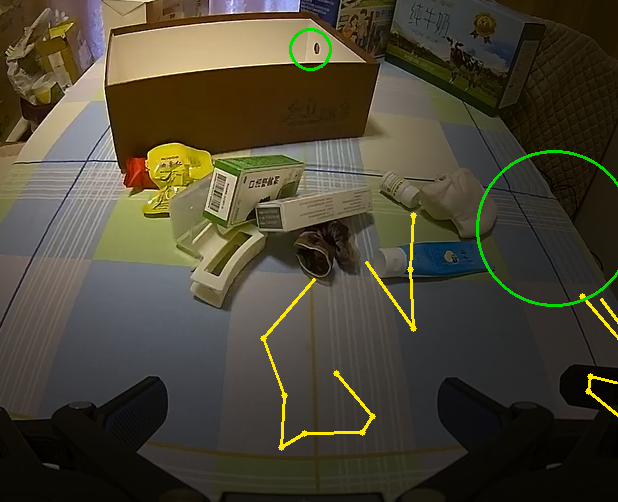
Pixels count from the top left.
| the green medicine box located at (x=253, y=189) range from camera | 0.375 m |
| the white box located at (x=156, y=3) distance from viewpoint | 0.621 m |
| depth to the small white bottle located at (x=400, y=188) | 0.481 m |
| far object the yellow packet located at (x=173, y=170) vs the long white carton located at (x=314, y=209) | The yellow packet |
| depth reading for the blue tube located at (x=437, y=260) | 0.413 m |
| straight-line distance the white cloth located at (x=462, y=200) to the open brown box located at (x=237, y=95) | 0.288 m |
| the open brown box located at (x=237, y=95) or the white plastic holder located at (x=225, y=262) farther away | The open brown box |
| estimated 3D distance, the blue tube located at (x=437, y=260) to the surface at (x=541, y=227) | 0.210 m |
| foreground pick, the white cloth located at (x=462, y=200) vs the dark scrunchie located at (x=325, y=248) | The dark scrunchie |
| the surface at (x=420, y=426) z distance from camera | 0.302 m |
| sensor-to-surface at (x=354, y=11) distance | 0.681 m |
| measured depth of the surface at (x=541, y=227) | 0.502 m |
